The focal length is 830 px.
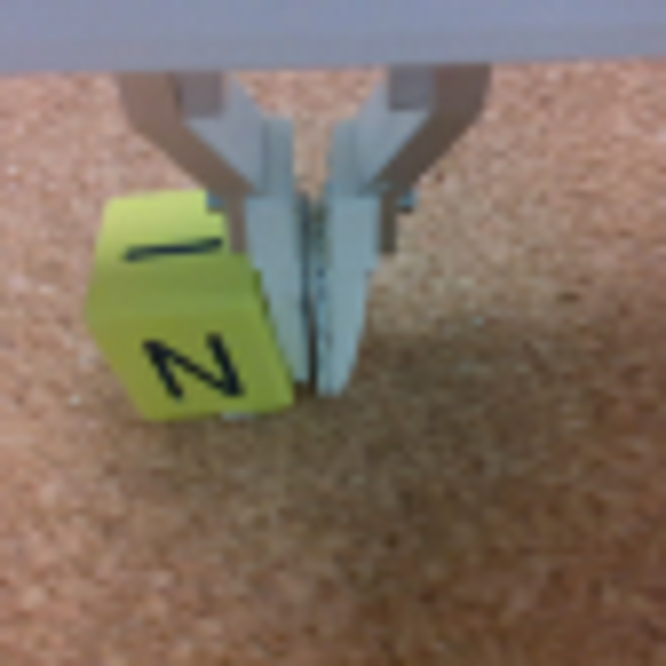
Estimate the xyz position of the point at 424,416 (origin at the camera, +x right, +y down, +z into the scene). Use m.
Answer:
(0.017, 0.017, 0.176)

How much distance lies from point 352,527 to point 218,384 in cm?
9.9

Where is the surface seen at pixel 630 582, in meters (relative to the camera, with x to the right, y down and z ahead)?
(0.051, 0.044, 0.150)

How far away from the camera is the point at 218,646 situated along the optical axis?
15.2 centimetres

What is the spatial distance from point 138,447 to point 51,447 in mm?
20

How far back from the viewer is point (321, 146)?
23.1cm

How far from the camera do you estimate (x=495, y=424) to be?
6.78 inches

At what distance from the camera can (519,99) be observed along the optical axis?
233 millimetres

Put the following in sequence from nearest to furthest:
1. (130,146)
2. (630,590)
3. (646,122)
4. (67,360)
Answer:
(630,590) < (67,360) < (646,122) < (130,146)

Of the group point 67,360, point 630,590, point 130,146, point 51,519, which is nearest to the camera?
point 630,590

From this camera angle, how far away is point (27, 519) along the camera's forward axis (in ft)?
0.56

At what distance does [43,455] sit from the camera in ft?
0.59

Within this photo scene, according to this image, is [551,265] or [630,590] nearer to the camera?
[630,590]

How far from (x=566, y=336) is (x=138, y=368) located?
3.82 inches

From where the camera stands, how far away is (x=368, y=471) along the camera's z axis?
0.555 ft

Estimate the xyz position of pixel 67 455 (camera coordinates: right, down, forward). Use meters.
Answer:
(-0.059, 0.026, 0.180)

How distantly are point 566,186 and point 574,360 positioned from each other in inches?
2.12

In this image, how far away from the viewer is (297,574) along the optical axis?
0.16 m

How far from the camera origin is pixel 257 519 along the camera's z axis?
16.6cm

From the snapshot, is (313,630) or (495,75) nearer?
(313,630)

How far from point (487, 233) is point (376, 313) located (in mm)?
36

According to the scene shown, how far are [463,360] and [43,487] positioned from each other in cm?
9.3
